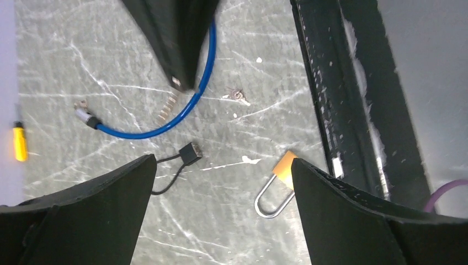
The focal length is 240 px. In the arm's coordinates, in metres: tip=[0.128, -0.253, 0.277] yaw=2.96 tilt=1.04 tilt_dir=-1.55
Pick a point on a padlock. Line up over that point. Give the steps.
Padlock: pixel (281, 170)
Spot straight below the gripper: (278, 162)
Offset right in the image ~ 0.005 m
Offset up in the image ~ -0.013 m
Image right, in the arm's axes = (cos(yaw), sin(yaw)) = (cos(2.96), sin(2.96)) = (-0.984, 0.181)
Image up, in the arm's axes = (-sin(yaw), cos(yaw)) = (-0.181, -0.984)
Move = offset right * image right + offset up * image up = 0.005 * (-0.984, 0.181) + (-0.013) * (-0.181, -0.984) = (-0.003, 0.014) m
Goal = tip + move = (0.128, -0.253) + (-0.003, 0.014) = (0.125, -0.239) m
Distance to move = sqrt((-0.003)**2 + 0.014**2) = 0.014 m
Already lined up (within 0.02 m)? 0.014 < 0.02, so yes
